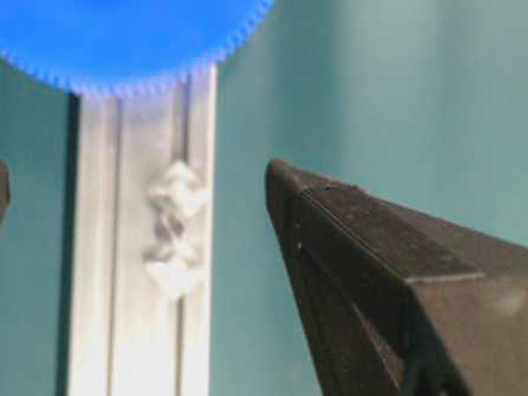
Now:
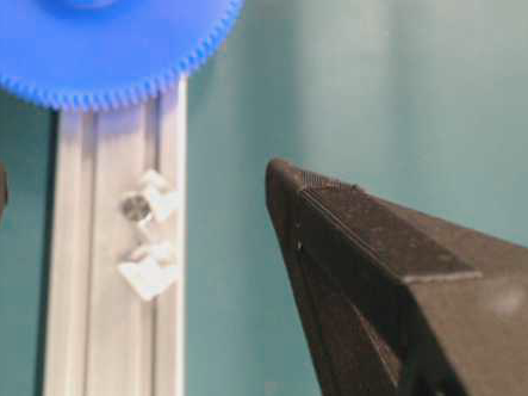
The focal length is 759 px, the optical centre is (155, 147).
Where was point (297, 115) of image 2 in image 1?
[336, 96]
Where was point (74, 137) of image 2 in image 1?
[97, 125]
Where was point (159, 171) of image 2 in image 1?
[187, 163]
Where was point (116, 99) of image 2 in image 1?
[142, 89]
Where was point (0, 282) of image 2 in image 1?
[20, 268]
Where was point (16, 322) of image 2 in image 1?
[37, 311]
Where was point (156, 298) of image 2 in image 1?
[183, 298]
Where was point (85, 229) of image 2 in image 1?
[109, 222]
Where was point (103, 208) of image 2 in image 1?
[127, 201]
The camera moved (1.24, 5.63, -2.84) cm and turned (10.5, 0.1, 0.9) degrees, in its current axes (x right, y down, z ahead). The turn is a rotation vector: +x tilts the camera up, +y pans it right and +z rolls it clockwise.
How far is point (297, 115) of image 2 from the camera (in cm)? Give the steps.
In image 1: (336, 96)
Lens distortion: small
Without the rotation = (336, 96) rotated by (-10.5, -0.1, -0.9) degrees = (336, 233)
Shift in y = 233 - 115 = 118 px
Pixels from centre = 233 - 147 = 86 px
Depth = (focal length * move down - pixels from centre * move ahead) / shift = (759 * 5.63 - 86 * (-2.84)) / 118 = (4273.17 - (-244.24)) / 118 = 4517.41 / 118 = 38.3 cm
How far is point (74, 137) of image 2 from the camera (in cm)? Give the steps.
In image 1: (97, 125)
Lens distortion: small
Without the rotation = (97, 125) rotated by (-10.5, -0.1, -0.9) degrees = (96, 266)
Shift in y = 266 - 137 = 129 px
Pixels from centre = 266 - 147 = 119 px
Depth = (focal length * move down - pixels from centre * move ahead) / shift = (759 * 5.63 - 119 * (-2.84)) / 129 = (4273.17 - (-337.96)) / 129 = 4611.13 / 129 = 35.7 cm
